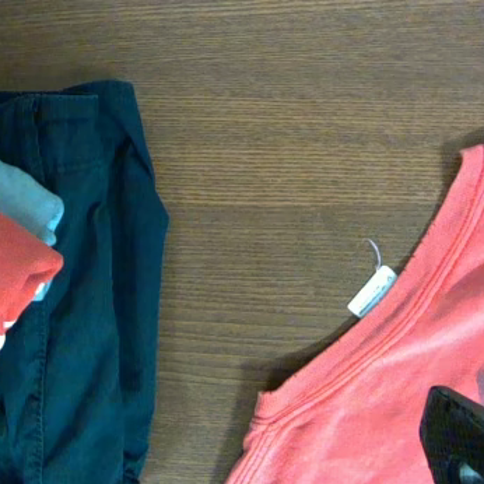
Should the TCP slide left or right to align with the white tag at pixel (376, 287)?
The white tag at pixel (376, 287)? right.
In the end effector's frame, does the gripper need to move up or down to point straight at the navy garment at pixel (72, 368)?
It's down in the gripper's frame.
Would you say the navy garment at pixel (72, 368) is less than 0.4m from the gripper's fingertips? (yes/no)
yes
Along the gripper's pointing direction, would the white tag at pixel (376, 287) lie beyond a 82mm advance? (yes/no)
yes
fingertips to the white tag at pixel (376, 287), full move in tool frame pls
The gripper should go 0.099m to the right, 0.061m down and 0.156m forward.
